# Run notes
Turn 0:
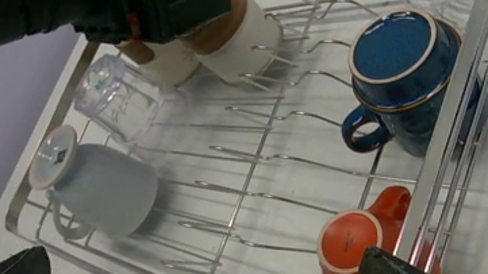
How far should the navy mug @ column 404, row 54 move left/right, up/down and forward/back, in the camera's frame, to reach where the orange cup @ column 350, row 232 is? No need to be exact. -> 2 cm left, 10 cm down, 2 cm forward
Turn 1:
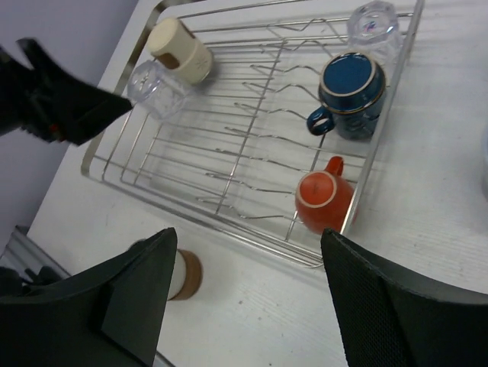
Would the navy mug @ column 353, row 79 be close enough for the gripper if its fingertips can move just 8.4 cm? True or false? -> false
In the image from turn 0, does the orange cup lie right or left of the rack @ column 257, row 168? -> right
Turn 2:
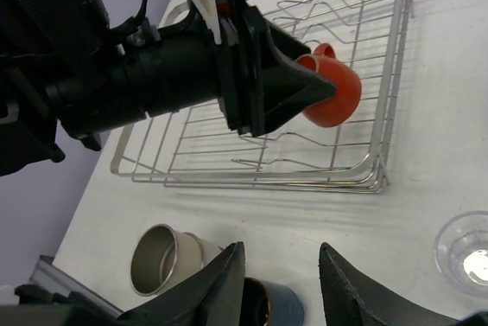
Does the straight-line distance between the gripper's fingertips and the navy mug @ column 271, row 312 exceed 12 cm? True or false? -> true
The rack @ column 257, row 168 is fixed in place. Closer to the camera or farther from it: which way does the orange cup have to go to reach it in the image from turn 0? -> farther
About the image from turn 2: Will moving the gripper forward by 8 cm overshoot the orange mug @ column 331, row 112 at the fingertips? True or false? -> false
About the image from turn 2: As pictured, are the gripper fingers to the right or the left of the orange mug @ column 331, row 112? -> left
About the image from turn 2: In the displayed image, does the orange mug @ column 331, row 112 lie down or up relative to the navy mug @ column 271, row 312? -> up
